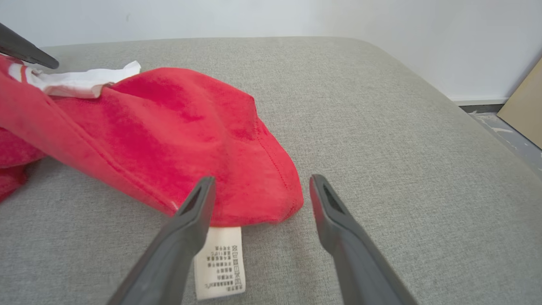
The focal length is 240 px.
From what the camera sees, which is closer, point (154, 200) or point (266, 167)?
point (154, 200)

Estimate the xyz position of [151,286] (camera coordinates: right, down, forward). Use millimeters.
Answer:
(-31, 35, 58)

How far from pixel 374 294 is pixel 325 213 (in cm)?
3.3

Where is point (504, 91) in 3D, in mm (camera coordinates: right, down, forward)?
(843, -221, 840)

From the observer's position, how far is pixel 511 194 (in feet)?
0.633

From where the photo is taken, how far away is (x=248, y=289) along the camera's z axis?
0.436 feet

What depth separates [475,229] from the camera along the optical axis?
167 millimetres

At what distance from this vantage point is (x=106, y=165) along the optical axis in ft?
0.456

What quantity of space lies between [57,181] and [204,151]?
0.120 m

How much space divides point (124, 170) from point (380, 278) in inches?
5.89

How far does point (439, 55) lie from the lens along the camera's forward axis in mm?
711

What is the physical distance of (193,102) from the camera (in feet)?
0.598

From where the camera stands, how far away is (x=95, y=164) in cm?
13.8

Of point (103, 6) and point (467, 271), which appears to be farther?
point (103, 6)

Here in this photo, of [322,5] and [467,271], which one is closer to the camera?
[467,271]

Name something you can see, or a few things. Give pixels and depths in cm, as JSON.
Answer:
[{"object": "label", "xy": [219, 261], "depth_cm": 11.5}, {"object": "shirt", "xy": [178, 129], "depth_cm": 17.2}]

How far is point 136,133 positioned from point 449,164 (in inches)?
10.21

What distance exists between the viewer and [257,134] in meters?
0.209
